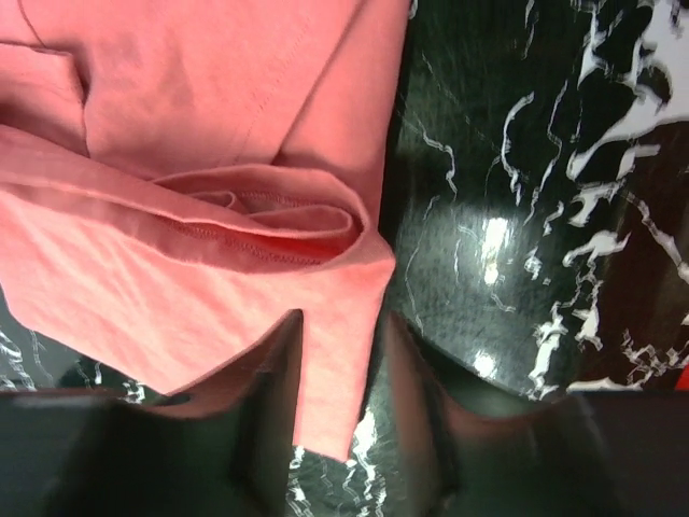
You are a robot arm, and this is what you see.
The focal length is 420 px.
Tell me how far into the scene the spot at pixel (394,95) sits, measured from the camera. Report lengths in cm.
15.5 cm.
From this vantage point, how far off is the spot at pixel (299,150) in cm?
17.4 cm.
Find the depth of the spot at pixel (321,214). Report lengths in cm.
17.5 cm.
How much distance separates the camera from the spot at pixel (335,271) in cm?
18.2 cm.
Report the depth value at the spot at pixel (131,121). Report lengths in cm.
18.4 cm.
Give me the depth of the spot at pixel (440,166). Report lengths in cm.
17.0 cm.
